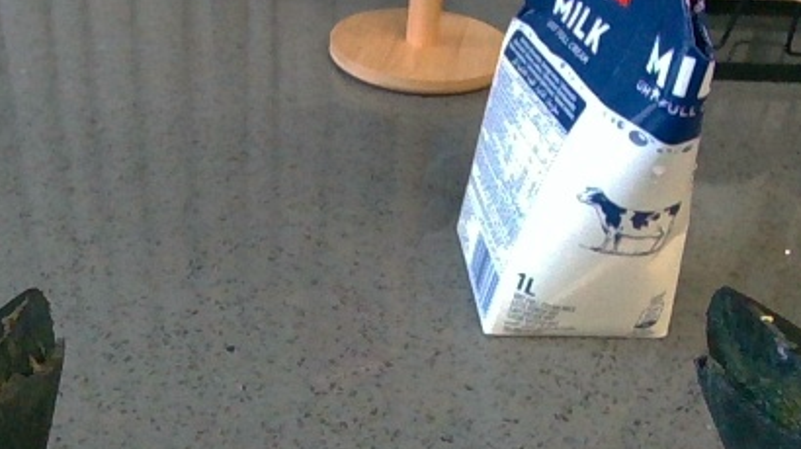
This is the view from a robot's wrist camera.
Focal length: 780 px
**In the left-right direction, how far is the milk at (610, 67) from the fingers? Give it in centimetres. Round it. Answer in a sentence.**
The off-center distance of the milk at (610, 67) from the gripper centerline is 9 cm right.

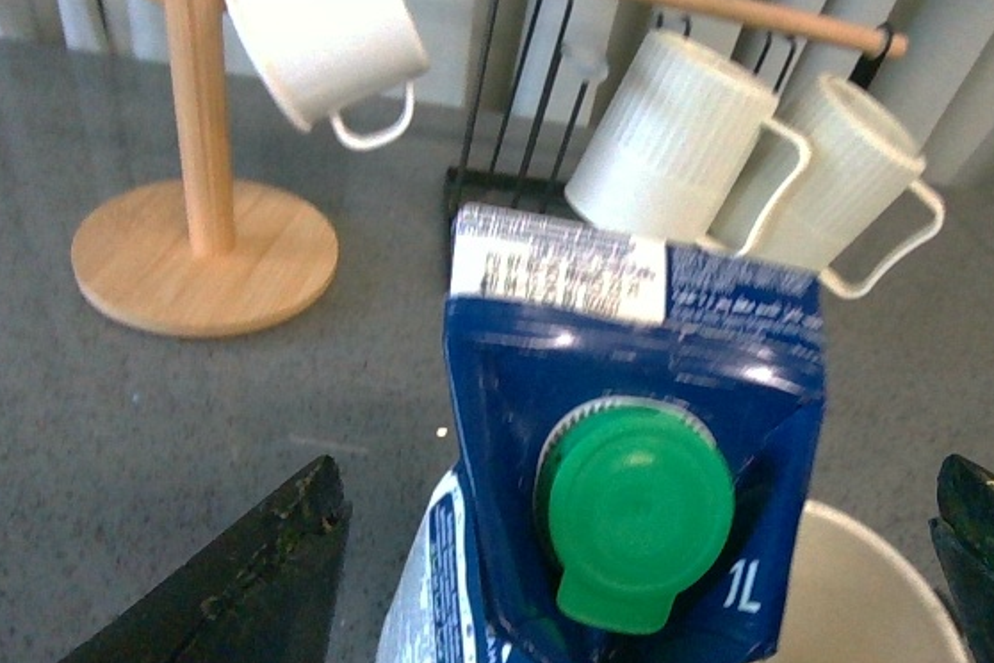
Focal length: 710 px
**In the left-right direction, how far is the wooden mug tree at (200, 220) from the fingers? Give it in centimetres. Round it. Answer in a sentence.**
The off-center distance of the wooden mug tree at (200, 220) from the gripper centerline is 19 cm left.

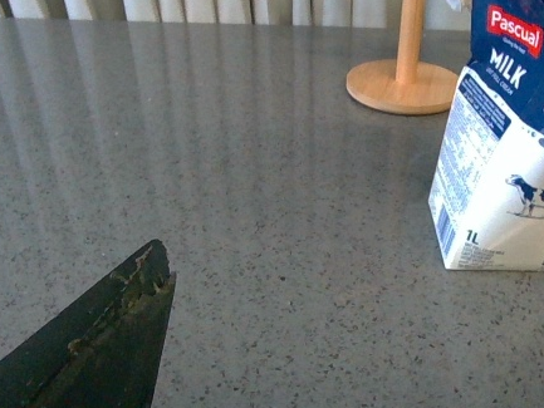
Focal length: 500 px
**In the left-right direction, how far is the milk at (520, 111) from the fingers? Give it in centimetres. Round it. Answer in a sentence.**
The off-center distance of the milk at (520, 111) from the gripper centerline is 9 cm right.

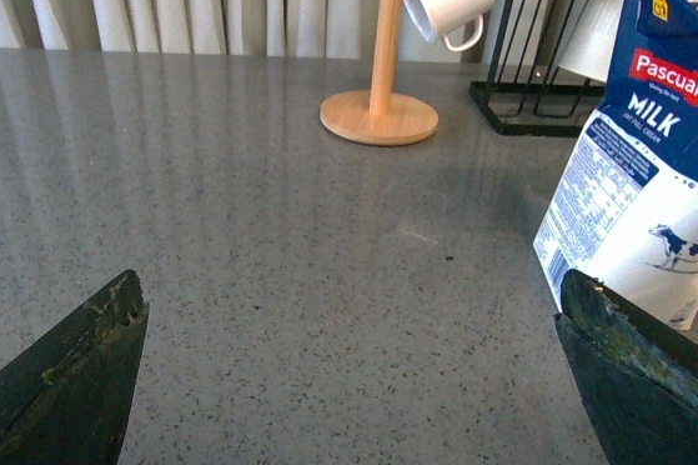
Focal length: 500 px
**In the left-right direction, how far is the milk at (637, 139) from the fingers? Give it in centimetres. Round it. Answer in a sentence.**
The off-center distance of the milk at (637, 139) from the gripper centerline is 17 cm right.

